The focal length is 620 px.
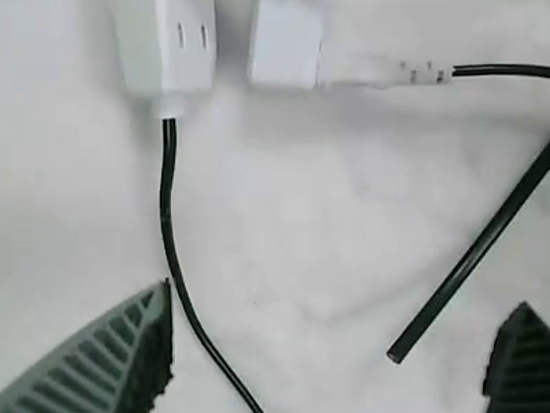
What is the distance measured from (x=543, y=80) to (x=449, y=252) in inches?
2.45

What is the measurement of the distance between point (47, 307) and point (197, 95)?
102mm

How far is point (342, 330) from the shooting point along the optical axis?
0.740ft

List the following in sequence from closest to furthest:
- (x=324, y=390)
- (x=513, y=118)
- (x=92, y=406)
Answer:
(x=92, y=406) < (x=513, y=118) < (x=324, y=390)

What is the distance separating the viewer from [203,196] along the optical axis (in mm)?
219

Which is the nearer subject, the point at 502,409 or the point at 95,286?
the point at 502,409

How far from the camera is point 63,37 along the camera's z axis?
21.0cm

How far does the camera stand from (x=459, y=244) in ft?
0.710

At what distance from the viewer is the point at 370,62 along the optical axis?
0.599ft

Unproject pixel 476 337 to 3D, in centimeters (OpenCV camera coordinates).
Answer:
(6.9, 4.5, 22.3)

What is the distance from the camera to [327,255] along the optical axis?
0.220 metres

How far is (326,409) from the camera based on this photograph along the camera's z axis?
0.232 metres

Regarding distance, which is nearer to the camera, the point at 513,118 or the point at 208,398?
the point at 513,118

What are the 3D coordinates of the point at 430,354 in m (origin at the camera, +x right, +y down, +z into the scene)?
(0.054, 0.052, 0.225)

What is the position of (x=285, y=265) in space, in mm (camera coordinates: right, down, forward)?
(4, 21, 222)

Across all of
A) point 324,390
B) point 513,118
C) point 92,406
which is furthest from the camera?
point 324,390

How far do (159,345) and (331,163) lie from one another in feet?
0.386

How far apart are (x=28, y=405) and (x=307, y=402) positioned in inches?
6.18

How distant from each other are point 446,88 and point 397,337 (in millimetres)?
87

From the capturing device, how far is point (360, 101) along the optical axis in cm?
20.9

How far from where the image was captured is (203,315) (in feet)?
0.746

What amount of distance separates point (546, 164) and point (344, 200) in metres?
0.063
